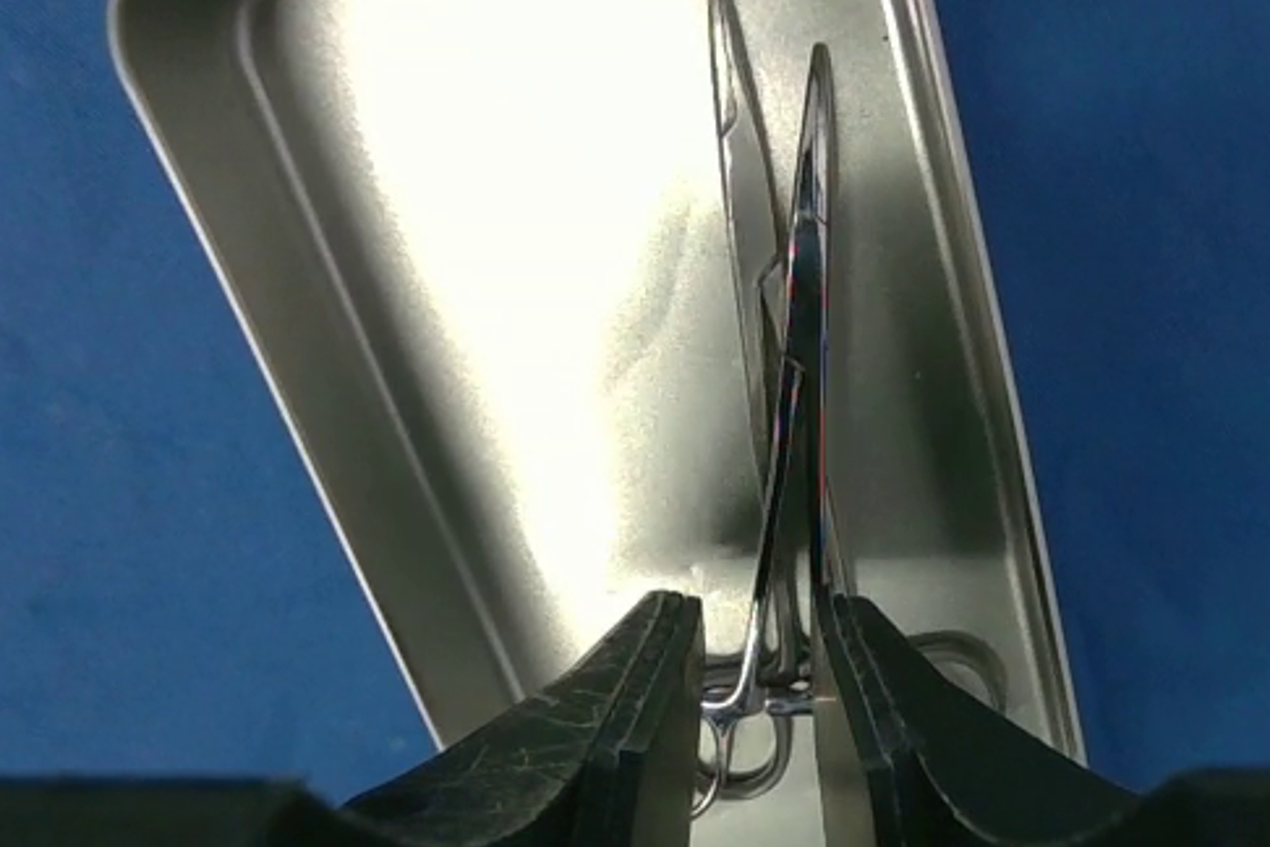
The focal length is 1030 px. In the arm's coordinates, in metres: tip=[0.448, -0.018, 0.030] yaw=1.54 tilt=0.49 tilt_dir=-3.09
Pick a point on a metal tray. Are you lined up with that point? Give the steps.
Metal tray: at (416, 77)
Where the gripper would land: (743, 553)
Gap right in the image ≈ -0.044 m
Gap up in the image ≈ 0.071 m
Image right, in the arm's axes = (cos(yaw), sin(yaw)) = (cos(1.54), sin(1.54)) = (0.031, 1.000)
Image up, in the arm's axes = (-sin(yaw), cos(yaw)) = (-1.000, 0.031)
Move = gap right × image right + gap up × image up = -0.044 × (0.031, 1.000) + 0.071 × (-1.000, 0.031) = (-0.072, -0.042) m
Goal = tip + move = (0.448, -0.018) + (-0.072, -0.042) = (0.376, -0.060) m
Length of the move = √((-0.072)² + (-0.042)²) = 0.083 m
Lined up (within 0.02 m)? 0.083 ≥ 0.02, so no
